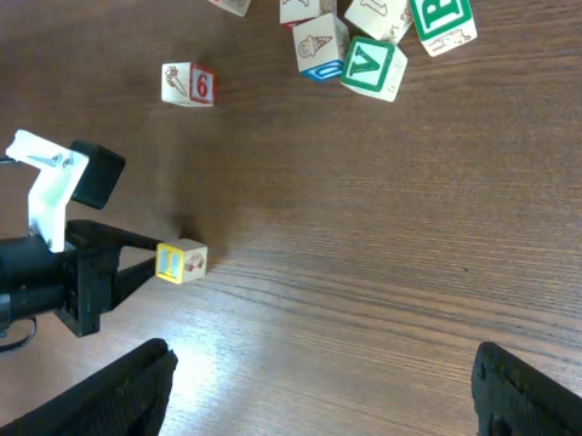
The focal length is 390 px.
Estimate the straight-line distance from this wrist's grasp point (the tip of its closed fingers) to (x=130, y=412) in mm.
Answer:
41

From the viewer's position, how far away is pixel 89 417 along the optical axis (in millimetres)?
66

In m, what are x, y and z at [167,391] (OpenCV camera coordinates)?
(-0.030, 0.042, 0.098)

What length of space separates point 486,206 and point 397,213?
5.9cm

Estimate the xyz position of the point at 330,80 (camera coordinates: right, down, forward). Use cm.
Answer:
(3.0, -10.2, 28.9)

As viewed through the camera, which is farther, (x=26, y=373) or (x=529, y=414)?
(x=26, y=373)

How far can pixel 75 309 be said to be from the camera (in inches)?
11.08

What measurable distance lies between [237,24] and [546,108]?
0.241 meters

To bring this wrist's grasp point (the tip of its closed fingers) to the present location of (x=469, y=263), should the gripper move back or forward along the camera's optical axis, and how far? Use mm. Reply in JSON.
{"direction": "forward", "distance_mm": 155}

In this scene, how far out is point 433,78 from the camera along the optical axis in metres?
0.252

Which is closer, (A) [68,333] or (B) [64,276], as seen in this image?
(B) [64,276]

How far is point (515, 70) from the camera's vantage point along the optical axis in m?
0.227

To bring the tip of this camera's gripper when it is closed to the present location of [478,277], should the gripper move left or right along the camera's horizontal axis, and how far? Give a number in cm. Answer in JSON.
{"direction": "right", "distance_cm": 11.6}

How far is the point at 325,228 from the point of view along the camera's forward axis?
30.1 centimetres

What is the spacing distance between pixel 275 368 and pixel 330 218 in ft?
0.459

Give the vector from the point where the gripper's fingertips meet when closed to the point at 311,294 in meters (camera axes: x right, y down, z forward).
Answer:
(0.009, 0.026, 0.218)

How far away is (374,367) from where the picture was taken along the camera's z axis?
0.290m

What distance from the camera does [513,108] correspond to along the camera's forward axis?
0.230 meters

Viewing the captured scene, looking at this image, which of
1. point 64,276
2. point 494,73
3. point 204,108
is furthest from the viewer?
point 204,108

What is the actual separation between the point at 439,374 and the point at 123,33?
0.414 metres

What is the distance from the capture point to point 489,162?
23.9 cm

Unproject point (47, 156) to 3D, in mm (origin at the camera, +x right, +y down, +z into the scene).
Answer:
(-169, -43, 285)

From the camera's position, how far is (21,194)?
50.6cm

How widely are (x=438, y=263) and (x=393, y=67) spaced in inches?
5.19

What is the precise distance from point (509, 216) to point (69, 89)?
0.450m

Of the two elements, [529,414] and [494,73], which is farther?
[494,73]

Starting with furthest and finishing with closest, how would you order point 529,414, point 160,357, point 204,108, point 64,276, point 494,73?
point 204,108 → point 64,276 → point 494,73 → point 160,357 → point 529,414
